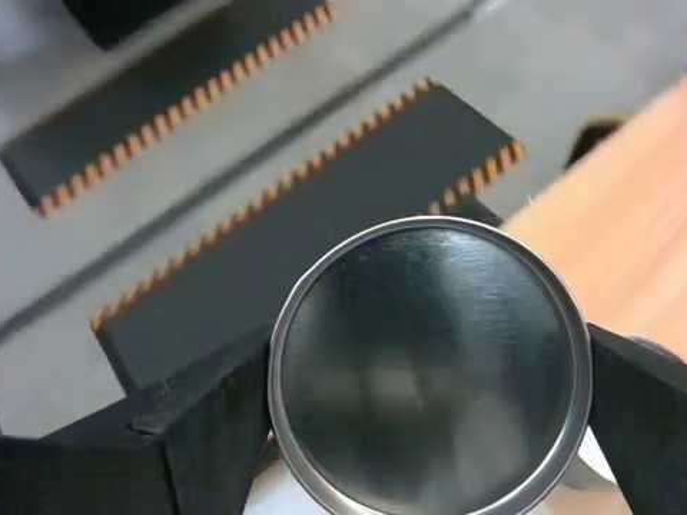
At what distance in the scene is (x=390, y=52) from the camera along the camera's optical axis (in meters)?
1.856

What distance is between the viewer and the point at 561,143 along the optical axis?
4.910 ft

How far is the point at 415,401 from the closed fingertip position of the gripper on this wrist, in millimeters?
19

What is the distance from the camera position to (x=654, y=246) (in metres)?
0.315

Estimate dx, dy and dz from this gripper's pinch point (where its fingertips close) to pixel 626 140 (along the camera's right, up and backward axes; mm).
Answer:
(209, 115, -248)

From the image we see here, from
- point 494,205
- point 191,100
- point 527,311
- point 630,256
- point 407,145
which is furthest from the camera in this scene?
point 191,100

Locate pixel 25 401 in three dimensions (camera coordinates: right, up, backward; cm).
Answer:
(-93.4, -42.5, -144.4)

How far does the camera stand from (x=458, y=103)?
1636mm

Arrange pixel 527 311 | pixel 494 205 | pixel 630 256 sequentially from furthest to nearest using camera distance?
pixel 494 205 > pixel 630 256 > pixel 527 311

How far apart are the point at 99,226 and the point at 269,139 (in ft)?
2.237

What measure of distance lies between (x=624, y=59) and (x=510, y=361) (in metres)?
1.956

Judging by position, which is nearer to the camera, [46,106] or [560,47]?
[560,47]

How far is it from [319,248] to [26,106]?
1573 millimetres

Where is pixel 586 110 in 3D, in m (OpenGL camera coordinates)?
(0.842, 0.510, -1.537)

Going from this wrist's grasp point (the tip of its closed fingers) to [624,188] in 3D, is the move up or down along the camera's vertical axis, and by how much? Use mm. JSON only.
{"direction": "up", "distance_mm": 74}

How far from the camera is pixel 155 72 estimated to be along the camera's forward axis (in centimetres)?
208.4

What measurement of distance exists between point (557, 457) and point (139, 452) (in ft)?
0.247

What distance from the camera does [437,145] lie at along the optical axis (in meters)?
1.575

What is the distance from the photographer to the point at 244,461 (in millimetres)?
84

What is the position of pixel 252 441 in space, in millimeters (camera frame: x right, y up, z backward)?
(-17, -34, -88)

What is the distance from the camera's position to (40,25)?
2.405 meters

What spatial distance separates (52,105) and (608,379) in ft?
8.171

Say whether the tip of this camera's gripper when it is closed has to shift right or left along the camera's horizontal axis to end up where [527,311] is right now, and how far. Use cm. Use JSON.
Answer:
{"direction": "right", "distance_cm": 1.8}

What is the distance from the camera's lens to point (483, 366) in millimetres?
93

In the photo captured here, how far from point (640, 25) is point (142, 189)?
197.2 centimetres

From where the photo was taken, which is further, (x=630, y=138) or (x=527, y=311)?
(x=630, y=138)

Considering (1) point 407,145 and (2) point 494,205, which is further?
(1) point 407,145
